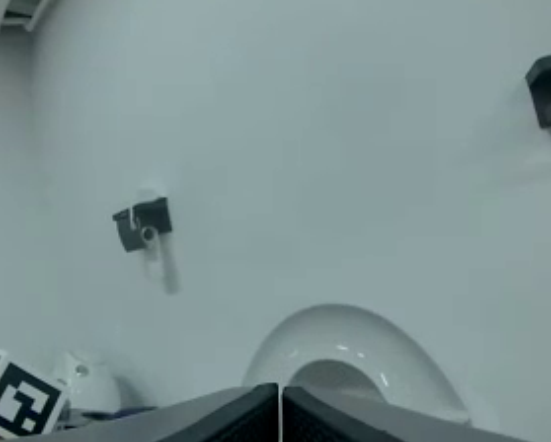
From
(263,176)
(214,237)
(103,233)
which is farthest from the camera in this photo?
(103,233)

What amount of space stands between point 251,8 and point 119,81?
0.595 m

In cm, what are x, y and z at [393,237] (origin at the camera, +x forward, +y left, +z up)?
(56.0, -23.3, -3.2)

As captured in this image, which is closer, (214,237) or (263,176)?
(263,176)

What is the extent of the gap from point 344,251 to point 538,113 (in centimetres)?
45.3

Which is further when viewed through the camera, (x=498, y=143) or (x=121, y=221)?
(x=121, y=221)

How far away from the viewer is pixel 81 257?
4.177 ft

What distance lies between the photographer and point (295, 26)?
0.619m

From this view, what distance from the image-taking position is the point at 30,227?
1342 mm

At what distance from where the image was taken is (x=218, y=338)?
857mm

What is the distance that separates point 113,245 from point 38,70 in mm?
1308

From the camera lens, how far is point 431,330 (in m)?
0.532

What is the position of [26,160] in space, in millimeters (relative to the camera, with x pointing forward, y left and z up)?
(1387, 1385, 352)

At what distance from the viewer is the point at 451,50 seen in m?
0.464

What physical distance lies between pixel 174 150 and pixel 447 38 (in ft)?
2.437

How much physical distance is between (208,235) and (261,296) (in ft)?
0.752

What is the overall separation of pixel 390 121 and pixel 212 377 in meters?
0.903

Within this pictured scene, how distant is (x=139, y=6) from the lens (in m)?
0.898

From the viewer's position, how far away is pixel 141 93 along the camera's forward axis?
920 millimetres

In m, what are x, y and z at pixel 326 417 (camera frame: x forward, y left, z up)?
(0.077, -0.015, -0.058)

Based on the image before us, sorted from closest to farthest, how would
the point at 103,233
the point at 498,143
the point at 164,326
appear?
1. the point at 498,143
2. the point at 164,326
3. the point at 103,233

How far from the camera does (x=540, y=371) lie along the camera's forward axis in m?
0.416

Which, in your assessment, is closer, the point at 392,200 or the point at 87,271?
the point at 392,200
